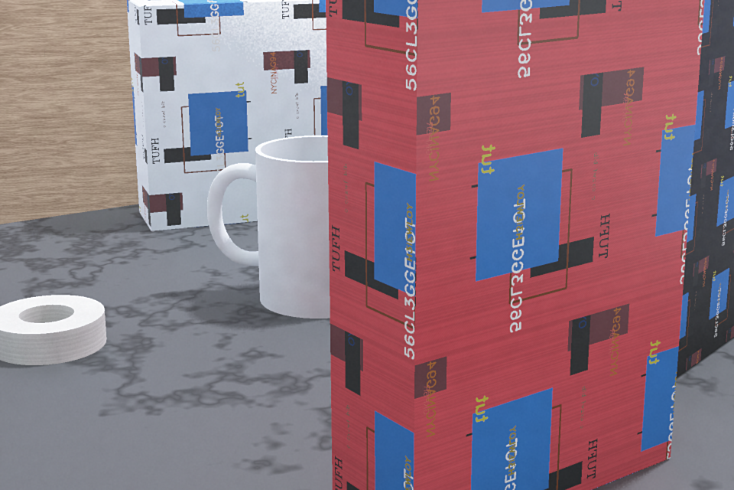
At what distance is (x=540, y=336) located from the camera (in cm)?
50.3

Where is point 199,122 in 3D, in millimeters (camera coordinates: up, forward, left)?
(94, 940, 129)

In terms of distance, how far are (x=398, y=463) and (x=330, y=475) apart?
8.4 cm

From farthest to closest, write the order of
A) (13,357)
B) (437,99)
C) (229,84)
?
(229,84) > (13,357) > (437,99)

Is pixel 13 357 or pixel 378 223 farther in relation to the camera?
pixel 13 357

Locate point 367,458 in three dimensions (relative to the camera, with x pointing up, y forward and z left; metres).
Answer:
(-0.089, 0.504, 0.000)

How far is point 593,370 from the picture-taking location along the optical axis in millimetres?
528

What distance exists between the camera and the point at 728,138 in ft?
2.18

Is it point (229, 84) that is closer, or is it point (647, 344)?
point (647, 344)

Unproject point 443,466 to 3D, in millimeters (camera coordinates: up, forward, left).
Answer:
(-89, 487, -31)

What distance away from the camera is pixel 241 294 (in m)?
0.81

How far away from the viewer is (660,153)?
0.52 meters

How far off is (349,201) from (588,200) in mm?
100

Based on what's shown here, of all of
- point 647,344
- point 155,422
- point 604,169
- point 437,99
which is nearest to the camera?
point 437,99

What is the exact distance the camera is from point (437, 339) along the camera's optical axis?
469 millimetres

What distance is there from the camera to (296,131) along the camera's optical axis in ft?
3.17

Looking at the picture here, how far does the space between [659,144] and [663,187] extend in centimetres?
2.0

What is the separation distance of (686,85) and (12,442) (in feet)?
1.18

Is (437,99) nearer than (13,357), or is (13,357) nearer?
(437,99)

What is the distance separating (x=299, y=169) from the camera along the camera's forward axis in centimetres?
73.6

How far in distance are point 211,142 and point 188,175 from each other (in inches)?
1.23

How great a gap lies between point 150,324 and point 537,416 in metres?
0.32

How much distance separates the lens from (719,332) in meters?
0.70
